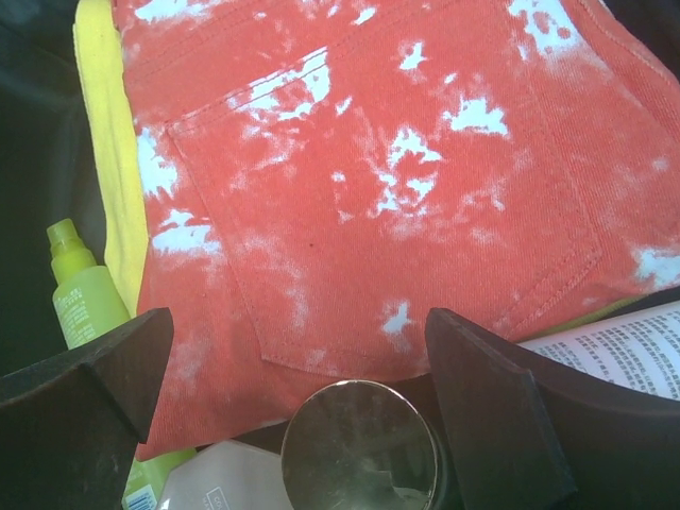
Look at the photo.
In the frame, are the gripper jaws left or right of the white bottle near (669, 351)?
left
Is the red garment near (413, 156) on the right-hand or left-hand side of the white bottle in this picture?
left
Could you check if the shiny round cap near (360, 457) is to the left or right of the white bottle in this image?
left
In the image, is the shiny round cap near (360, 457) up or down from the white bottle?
down
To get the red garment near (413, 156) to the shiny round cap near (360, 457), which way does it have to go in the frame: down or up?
down
